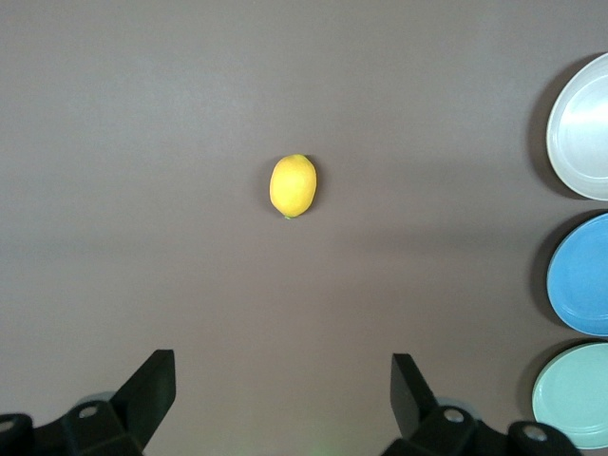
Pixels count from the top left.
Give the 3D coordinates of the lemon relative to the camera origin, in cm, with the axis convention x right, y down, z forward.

[-1.6, -7.4, 48.3]

